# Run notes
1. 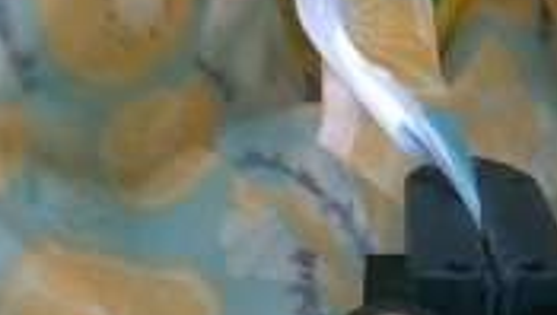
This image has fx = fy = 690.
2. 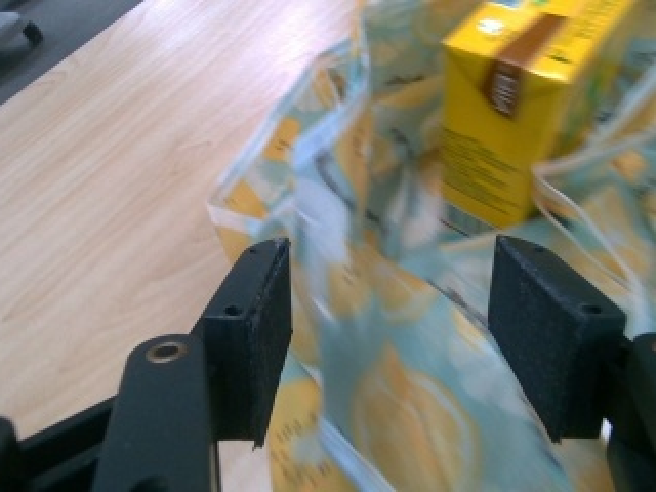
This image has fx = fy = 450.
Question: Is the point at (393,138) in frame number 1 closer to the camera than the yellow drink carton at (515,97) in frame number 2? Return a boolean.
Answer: true

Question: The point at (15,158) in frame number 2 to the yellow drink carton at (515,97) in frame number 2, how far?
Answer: approx. 34.2 centimeters

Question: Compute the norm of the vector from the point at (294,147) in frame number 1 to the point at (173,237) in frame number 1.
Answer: approx. 5.1 centimeters

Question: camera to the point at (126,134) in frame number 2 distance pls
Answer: approx. 31.7 centimeters

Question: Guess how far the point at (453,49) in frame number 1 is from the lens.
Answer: approx. 24.8 centimeters

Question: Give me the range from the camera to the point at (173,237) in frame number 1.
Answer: approx. 23.1 centimeters

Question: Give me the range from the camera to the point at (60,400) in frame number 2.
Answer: approx. 22.7 centimeters

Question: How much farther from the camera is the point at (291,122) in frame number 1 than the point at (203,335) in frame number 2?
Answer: 17.5 centimeters

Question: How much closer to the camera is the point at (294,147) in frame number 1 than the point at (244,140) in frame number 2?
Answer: 4.5 centimeters

